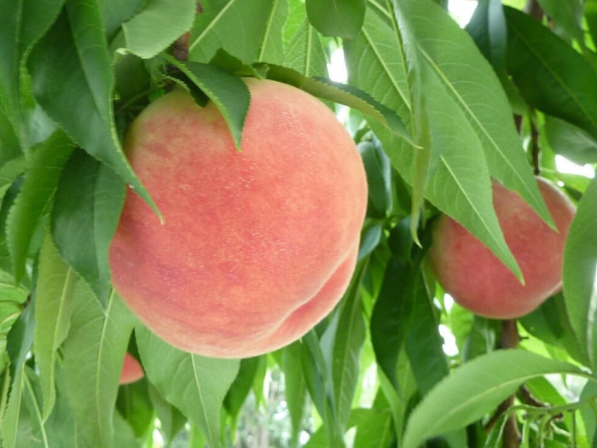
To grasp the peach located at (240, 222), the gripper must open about 8.5 centimeters.
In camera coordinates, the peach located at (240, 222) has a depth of 42.4 centimeters.
